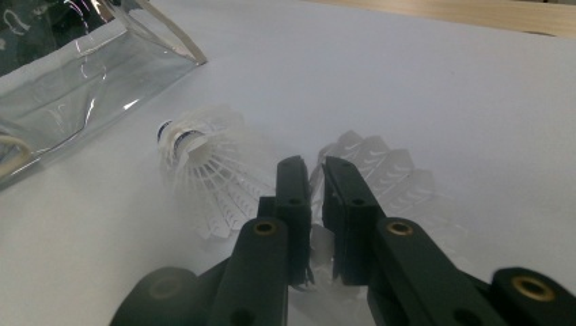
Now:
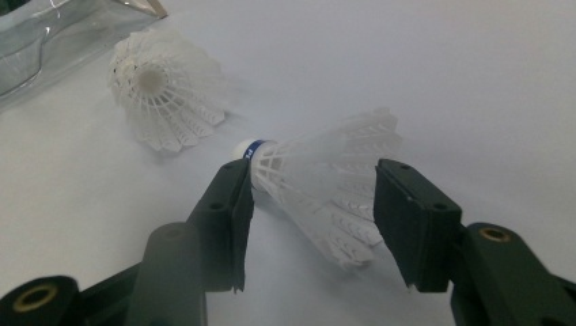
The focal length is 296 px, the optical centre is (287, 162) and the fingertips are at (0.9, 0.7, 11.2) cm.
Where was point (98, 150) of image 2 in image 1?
[141, 224]
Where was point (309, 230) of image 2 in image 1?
out of view
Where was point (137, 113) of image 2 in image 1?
[184, 190]
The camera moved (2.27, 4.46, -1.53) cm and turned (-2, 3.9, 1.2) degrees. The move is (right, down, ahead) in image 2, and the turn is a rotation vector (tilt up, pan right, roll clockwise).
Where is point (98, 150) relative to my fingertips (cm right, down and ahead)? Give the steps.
Match in image 1: (141, 224)
Lens distortion: small
Corrected for the turn = (141, 224) rotated by (2, -3.9, -1.2) degrees = (117, 219)
Disparity in y = 219 - 150 = 69 px
Pixels from centre = 219 - 162 = 57 px
Depth = (focal length * move down - pixels from centre * move ahead) / disparity = (296 * 4.46 - 57 * (-1.53)) / 69 = (1320.16 - (-87.21)) / 69 = 1407.37 / 69 = 20.4 cm
Right of the camera = (x - centre x) * depth / focal length = (98 - 287) * 20.4 / 296 = -13.0 cm
Down from the camera = (y - centre y) * depth / focal length = (150 - 162) * 20.4 / 296 = -0.8 cm
From the fingertips = (right, down, depth) - fingertips = (-13.0, -0.8, 20.4) - (0.9, 0.7, 11.2) = (-13.9, -1.5, 9.2) cm
Between the fingers? no
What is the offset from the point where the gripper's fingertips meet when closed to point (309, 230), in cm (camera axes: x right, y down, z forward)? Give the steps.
Match in image 1: out of view, so can't triangulate
Depth by eye: about 11.6 cm
Right of the camera = (x - centre x) * depth / focal length = (309 - 287) * 11.6 / 296 = 0.9 cm
Down from the camera = (y - centre y) * depth / focal length = (230 - 162) * 11.6 / 296 = 2.7 cm
From the fingertips = (right, down, depth) - fingertips = (0.9, 2.7, 11.6) - (0.9, 0.7, 11.2) = (0.0, 2.0, 0.4) cm
Between the fingers? no
